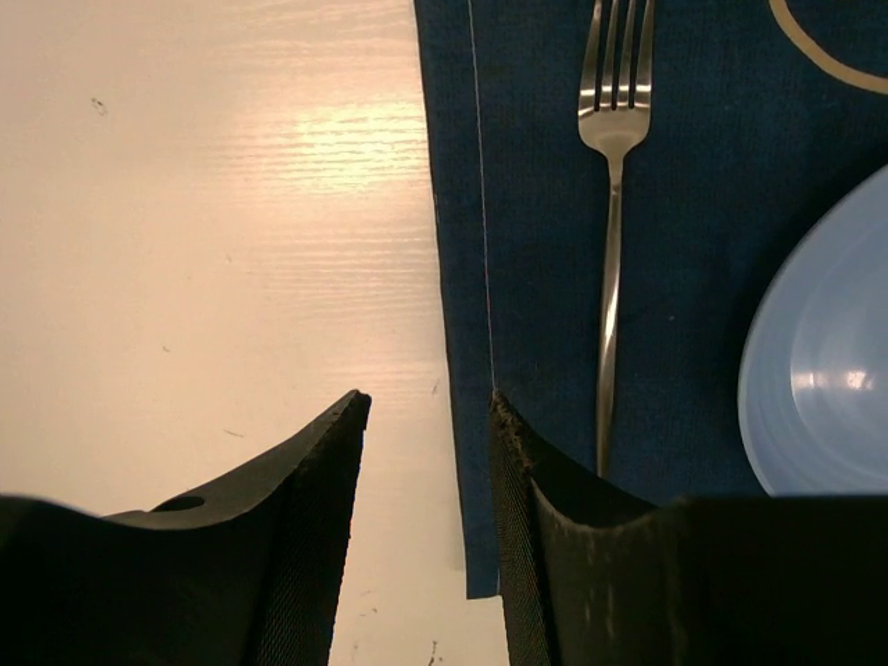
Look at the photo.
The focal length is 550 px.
* **the fork distance (gripper tips):** 14 centimetres
* **the handle distance (gripper tips):** 12 centimetres
